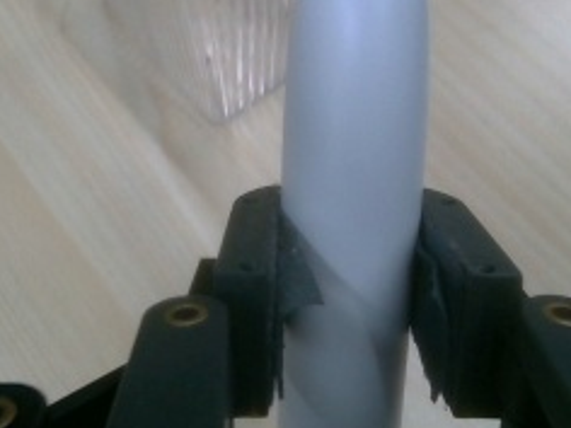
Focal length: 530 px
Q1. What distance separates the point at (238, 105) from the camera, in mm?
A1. 238mm.

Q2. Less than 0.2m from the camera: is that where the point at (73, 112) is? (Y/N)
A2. N.

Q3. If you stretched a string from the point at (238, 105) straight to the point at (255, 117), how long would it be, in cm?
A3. 1.1cm.

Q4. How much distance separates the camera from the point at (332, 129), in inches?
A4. 3.3in.

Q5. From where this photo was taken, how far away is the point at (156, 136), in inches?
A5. 9.4in.

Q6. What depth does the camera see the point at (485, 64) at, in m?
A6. 0.263m.

